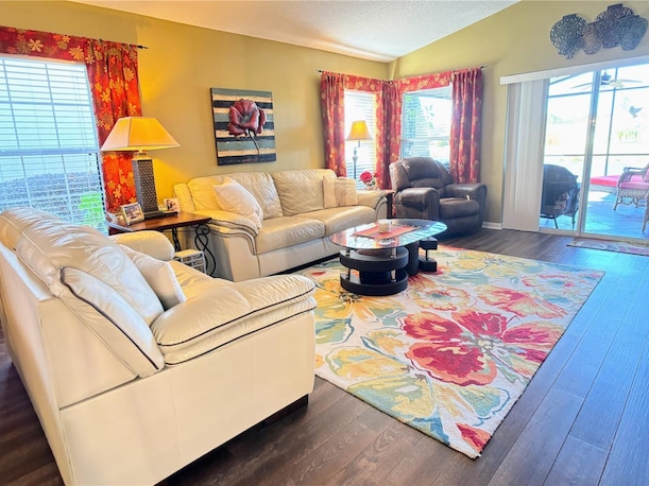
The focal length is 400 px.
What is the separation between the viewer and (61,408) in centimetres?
116

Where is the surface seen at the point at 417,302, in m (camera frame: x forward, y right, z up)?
(3.01, 0.71, -0.46)

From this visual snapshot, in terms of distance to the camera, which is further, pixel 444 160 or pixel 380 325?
pixel 444 160

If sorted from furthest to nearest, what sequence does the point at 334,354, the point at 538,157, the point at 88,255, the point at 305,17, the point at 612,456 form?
the point at 538,157
the point at 305,17
the point at 334,354
the point at 612,456
the point at 88,255

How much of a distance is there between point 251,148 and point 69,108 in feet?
5.74

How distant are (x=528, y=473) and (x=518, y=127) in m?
4.64

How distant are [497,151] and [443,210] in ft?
4.20

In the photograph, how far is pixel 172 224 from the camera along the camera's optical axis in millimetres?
3162

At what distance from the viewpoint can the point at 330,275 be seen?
3.74 m

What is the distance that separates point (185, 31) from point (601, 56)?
4422mm

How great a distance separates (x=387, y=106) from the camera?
610cm

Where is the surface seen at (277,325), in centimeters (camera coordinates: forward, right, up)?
(164, -19, -34)

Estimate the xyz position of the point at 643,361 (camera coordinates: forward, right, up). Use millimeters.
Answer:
(2152, 1731, -643)

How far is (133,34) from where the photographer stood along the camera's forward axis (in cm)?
344

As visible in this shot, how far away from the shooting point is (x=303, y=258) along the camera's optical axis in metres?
3.90

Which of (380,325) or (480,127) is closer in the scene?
(380,325)

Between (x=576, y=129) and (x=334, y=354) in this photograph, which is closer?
(x=334, y=354)

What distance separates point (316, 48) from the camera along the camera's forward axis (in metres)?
4.97

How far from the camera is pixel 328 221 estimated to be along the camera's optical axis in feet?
13.4

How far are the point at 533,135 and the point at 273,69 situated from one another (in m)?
3.32

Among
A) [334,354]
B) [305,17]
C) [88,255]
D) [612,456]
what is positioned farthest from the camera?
[305,17]

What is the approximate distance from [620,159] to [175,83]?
16.1 feet

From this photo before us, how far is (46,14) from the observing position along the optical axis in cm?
297
